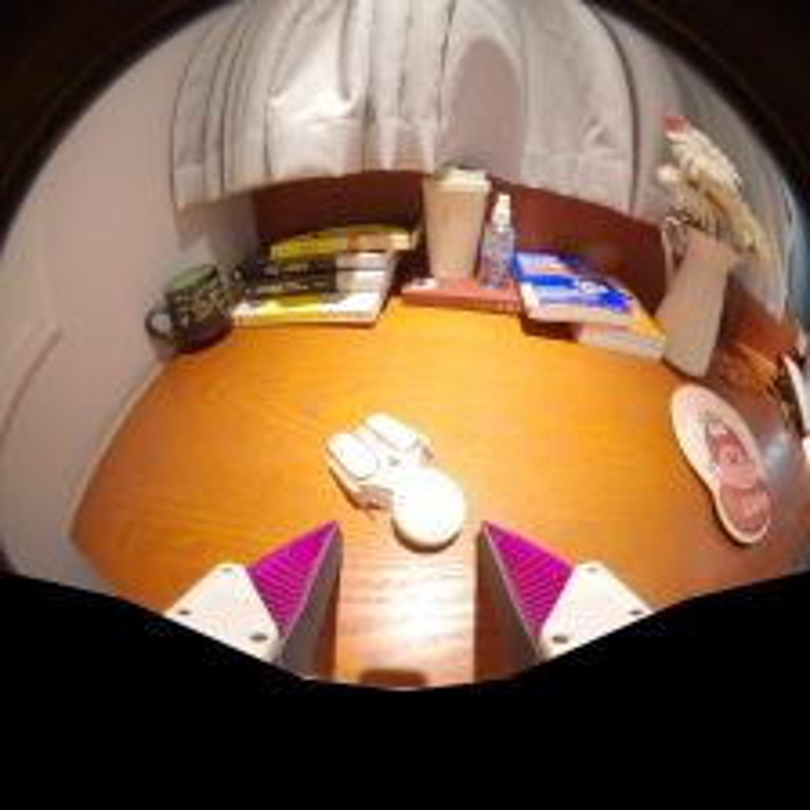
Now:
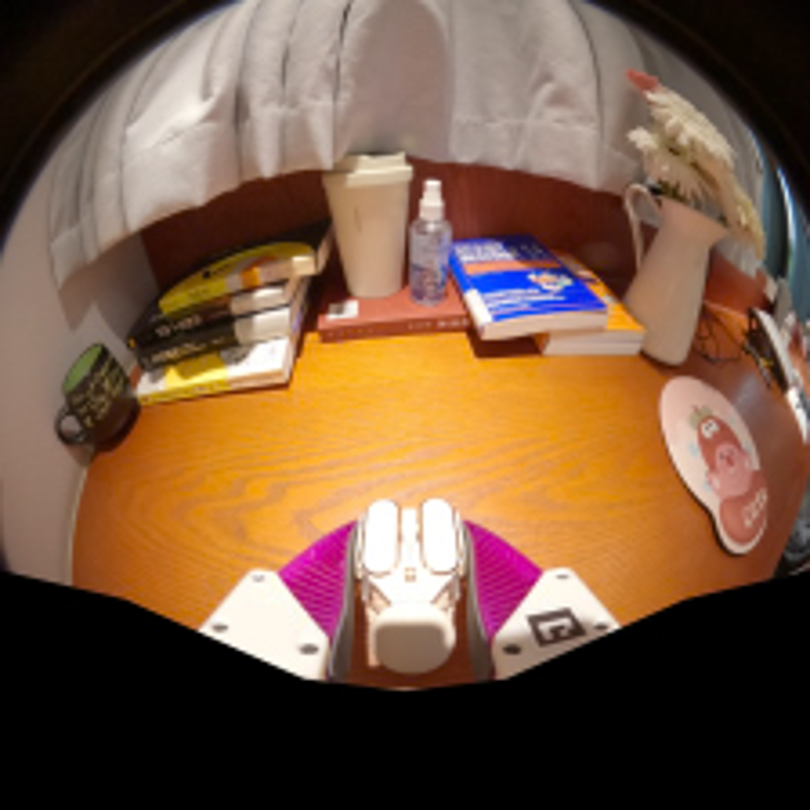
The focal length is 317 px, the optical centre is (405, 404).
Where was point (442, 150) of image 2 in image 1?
[515, 173]
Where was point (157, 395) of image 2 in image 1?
[253, 318]
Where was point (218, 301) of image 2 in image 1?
[326, 256]
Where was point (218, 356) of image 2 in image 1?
[317, 296]
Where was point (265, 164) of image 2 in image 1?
[385, 160]
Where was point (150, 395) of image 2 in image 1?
[246, 317]
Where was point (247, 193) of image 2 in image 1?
[355, 181]
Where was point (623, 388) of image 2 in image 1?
[641, 379]
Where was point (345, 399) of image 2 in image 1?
[416, 342]
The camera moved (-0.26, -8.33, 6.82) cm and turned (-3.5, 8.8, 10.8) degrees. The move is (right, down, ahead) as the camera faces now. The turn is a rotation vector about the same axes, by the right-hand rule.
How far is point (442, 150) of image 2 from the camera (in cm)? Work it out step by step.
Same point in image 1: (515, 173)
Lens distortion: too large to triangulate
Estimated depth ≈ 27.6 cm
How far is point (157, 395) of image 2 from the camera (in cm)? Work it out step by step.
Same point in image 1: (253, 318)
Lens distortion: too large to triangulate
Estimated depth ≈ 27.5 cm
